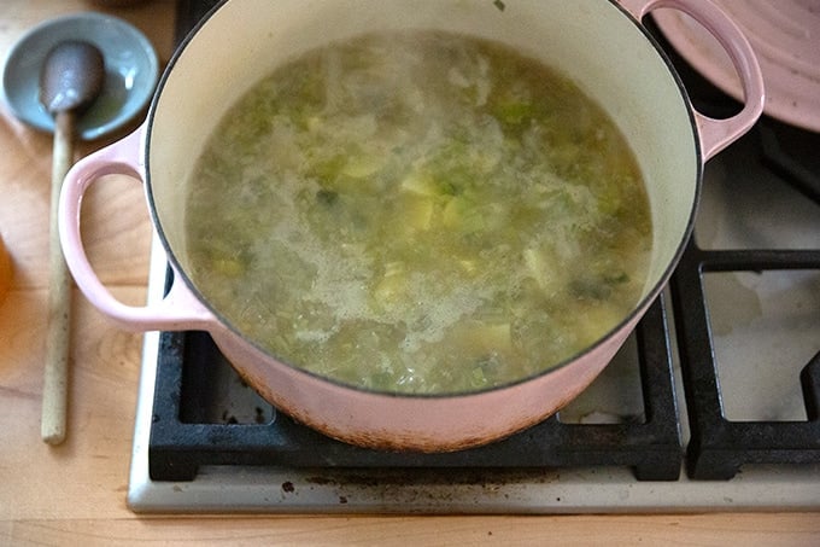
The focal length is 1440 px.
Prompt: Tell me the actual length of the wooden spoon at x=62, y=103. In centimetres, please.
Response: approx. 26.6 centimeters

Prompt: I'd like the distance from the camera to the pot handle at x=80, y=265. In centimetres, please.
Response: approx. 71.1 centimeters

